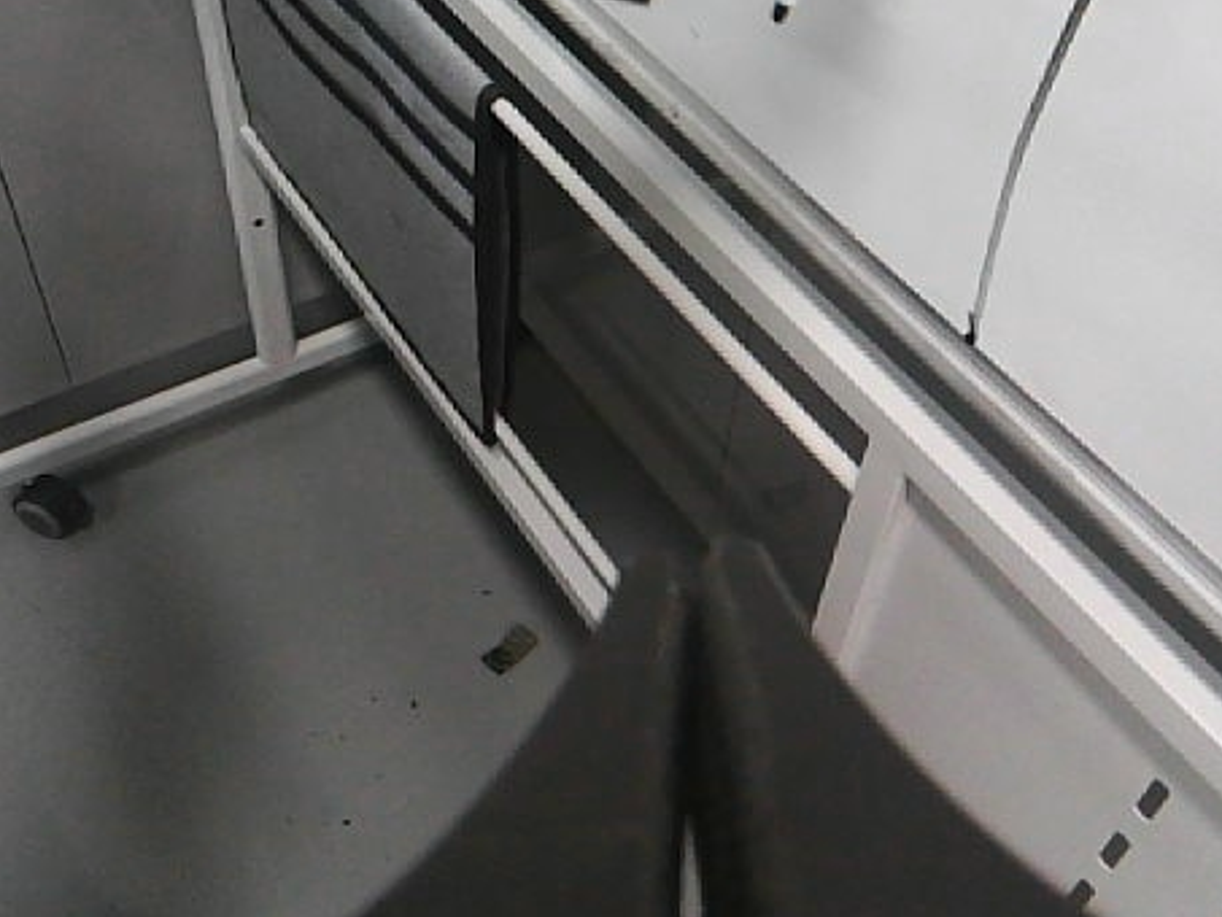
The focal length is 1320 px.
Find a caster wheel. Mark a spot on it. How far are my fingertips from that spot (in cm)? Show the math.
Where the fingertips would meet: at (706, 649), depth: about 11.7 cm
Caster wheel: at (49, 511), depth: about 127.2 cm
Forward = object depth - fingertip depth = 127.2 - 11.7 = 115.5 cm
Right of the fingertips: about -62.0 cm
Down from the fingertips: about 17.9 cm
Straight-line distance = sqrt(forward^2 + right^2 + down^2) = sqrt(115.5^2 + (-62.0)^2 + 17.9^2) = 132.3 cm
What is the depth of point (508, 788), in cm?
7.7
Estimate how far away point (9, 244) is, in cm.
112.5
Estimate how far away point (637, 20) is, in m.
0.53
